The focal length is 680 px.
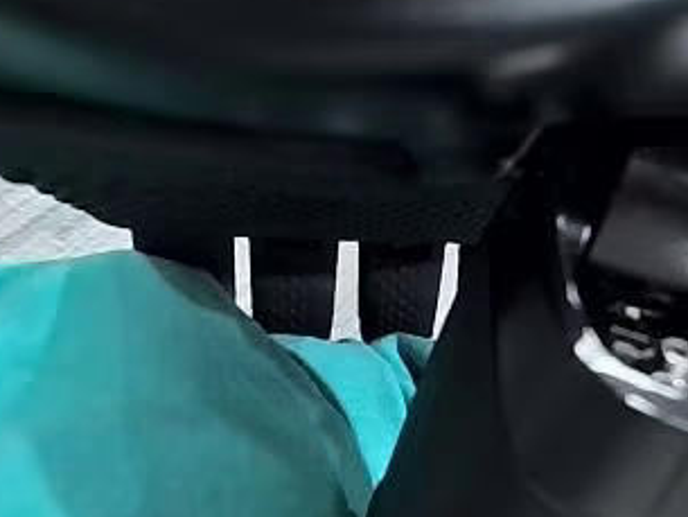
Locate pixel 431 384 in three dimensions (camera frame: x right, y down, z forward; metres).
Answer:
(0.009, 0.014, 0.072)

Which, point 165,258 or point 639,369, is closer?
point 639,369

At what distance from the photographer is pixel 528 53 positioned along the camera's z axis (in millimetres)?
54

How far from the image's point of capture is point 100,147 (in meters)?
0.065

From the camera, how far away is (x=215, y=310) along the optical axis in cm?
11.8

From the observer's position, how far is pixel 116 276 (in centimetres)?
12.5

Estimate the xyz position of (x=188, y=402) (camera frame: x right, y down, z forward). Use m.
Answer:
(-0.025, 0.024, 0.111)

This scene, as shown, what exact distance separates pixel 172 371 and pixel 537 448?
2.85 inches

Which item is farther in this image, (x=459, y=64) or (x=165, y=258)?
(x=165, y=258)

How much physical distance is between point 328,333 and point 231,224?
62 mm

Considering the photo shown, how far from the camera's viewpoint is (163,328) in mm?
118

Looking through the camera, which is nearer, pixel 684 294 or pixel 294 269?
pixel 684 294

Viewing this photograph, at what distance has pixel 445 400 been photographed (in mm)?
68

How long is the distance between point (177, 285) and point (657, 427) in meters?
0.086

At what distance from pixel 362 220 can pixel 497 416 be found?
0.030 meters

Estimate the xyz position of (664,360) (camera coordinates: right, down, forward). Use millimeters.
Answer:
(28, 9, 58)

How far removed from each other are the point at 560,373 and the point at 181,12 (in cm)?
4.1

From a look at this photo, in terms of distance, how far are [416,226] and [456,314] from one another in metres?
0.015

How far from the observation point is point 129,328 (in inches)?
4.73

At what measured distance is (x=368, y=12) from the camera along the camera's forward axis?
0.053 meters

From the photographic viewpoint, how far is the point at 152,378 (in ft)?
0.375
